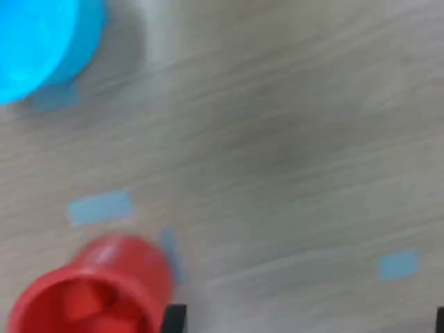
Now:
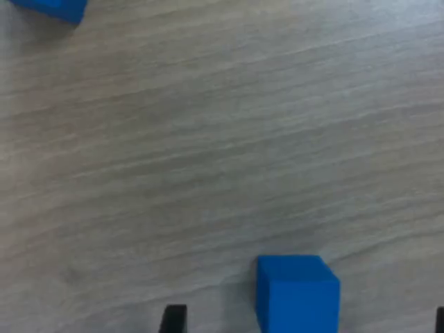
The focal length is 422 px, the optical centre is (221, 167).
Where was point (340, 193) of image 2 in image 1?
out of view
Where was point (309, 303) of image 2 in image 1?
out of view
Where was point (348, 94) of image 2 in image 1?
out of view
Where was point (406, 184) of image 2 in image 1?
out of view
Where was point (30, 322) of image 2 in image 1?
[372, 93]
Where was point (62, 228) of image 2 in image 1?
[396, 33]
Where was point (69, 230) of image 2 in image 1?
[400, 34]
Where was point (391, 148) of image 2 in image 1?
out of view
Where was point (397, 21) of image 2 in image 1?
out of view
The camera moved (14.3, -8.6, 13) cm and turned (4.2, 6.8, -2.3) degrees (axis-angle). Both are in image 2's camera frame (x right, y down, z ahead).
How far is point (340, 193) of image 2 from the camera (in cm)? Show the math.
In image 1: out of view, so can't triangulate
Depth ≈ 17.3 cm
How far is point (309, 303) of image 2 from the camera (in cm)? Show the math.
In image 1: out of view, so can't triangulate
Depth ≈ 14.9 cm
